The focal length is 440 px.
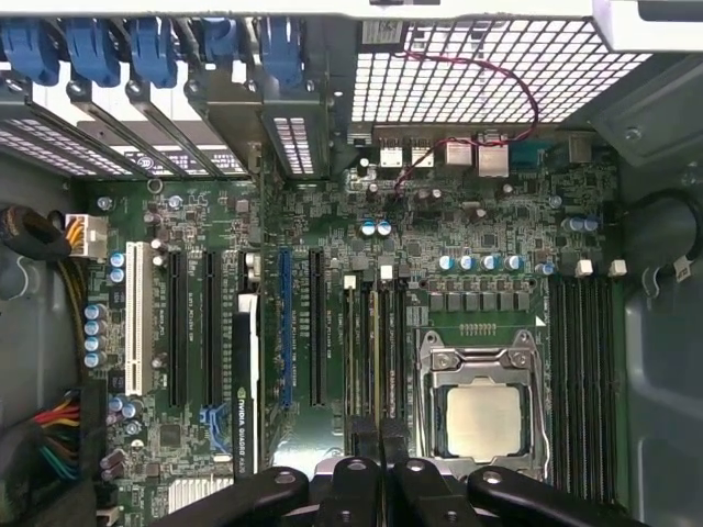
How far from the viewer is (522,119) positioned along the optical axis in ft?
0.733

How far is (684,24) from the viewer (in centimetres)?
13.1

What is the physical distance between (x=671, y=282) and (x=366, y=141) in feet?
0.594

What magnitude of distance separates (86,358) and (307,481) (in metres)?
0.200

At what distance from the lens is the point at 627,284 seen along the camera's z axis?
262 mm

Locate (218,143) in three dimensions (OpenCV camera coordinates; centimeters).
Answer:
(-6.0, -5.8, 19.7)

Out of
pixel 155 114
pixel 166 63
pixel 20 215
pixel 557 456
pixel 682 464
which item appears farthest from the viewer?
pixel 557 456

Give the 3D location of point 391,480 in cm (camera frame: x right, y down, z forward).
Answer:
(1.1, 5.4, 11.0)

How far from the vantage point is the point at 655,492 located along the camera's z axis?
0.243 meters

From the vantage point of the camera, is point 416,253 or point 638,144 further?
point 416,253

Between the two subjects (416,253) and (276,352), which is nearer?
(276,352)

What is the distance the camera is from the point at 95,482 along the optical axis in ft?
0.766

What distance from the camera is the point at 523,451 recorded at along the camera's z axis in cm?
25.3

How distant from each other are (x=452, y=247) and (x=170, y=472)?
21.2cm

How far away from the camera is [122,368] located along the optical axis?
25.2cm

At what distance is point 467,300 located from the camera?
25.5 centimetres

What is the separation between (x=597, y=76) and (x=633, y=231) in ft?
0.387

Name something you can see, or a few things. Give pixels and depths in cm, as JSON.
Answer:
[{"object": "CPU socket", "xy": [483, 422], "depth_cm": 25.1}]
